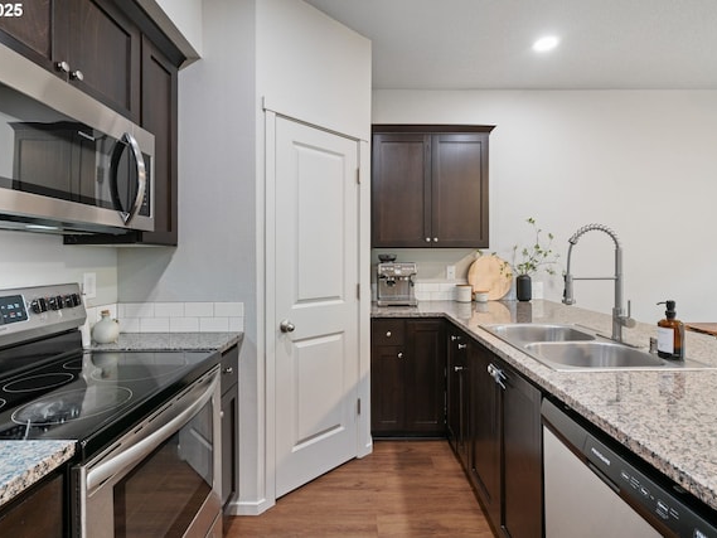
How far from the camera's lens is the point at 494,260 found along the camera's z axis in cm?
352

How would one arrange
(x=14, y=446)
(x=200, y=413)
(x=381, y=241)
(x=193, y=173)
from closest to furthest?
(x=14, y=446)
(x=200, y=413)
(x=193, y=173)
(x=381, y=241)

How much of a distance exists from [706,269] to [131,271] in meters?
4.48

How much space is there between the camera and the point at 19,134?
106 centimetres

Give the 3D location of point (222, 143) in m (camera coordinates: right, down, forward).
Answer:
(-0.69, -0.64, 2.09)

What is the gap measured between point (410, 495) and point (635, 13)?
3.16m

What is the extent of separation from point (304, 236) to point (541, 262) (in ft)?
7.58

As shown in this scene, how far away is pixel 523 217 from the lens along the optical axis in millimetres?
3587

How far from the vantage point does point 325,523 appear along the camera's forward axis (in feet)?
6.57

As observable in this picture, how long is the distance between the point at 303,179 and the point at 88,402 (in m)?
1.52

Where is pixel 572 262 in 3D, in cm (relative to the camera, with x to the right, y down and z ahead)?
(190, -6, 358)

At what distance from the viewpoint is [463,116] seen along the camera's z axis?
3.60m

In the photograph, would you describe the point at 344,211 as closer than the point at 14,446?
No

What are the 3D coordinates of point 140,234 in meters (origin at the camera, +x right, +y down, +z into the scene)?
(-0.93, -0.15, 1.77)

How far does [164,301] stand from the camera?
2112mm

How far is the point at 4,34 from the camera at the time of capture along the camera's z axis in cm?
108

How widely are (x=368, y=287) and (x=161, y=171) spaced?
135 centimetres

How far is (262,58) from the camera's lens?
2.10 metres

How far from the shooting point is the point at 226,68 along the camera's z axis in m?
2.08

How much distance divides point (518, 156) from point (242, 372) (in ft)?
9.61

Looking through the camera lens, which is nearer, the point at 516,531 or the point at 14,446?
the point at 14,446

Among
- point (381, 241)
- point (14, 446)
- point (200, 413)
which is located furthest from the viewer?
point (381, 241)
